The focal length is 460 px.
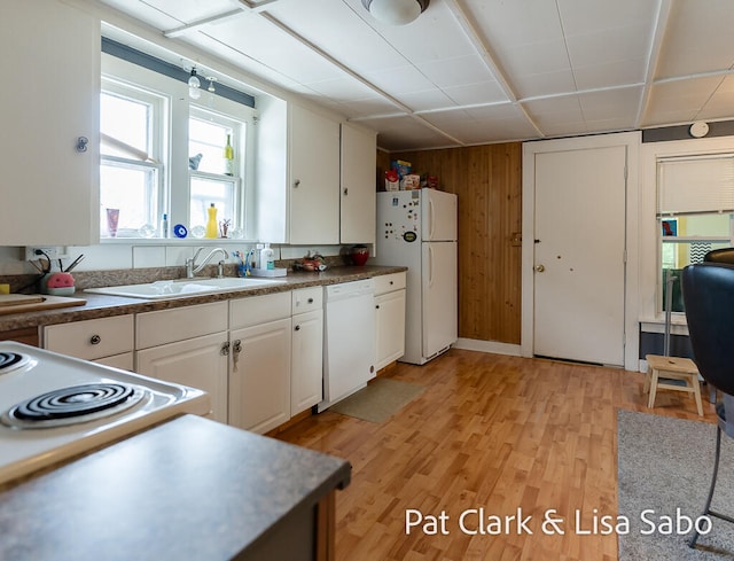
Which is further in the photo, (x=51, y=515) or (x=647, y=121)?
(x=647, y=121)

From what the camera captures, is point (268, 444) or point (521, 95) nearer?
point (268, 444)

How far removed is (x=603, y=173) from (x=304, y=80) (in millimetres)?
2917

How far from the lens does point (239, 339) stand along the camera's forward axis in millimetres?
2377

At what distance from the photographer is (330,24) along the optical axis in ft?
7.29

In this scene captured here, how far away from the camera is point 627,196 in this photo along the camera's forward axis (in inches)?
164

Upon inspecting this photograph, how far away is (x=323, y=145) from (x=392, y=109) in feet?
2.00

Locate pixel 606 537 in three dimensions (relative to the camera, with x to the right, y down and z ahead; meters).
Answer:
(0.97, 1.04, 1.85)

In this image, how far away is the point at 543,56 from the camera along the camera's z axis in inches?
101

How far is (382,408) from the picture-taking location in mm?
3217

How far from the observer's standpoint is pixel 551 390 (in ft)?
12.0

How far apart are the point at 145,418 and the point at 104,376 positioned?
0.29 metres

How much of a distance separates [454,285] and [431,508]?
3.08 m

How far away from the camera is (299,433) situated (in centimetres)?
280

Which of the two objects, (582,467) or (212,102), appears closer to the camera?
(582,467)

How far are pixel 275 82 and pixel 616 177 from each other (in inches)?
124

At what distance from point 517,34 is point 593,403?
2.56 metres

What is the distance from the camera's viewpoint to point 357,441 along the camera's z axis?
2.71 m

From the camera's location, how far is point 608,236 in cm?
427

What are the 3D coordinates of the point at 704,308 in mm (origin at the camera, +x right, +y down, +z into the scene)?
(1220, 99, 1655)

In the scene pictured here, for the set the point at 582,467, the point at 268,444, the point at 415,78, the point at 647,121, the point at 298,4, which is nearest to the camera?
the point at 268,444

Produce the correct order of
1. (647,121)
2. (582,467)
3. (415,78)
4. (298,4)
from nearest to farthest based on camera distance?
(298,4), (582,467), (415,78), (647,121)

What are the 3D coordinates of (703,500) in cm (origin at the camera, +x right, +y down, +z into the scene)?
(154, 101, 209)
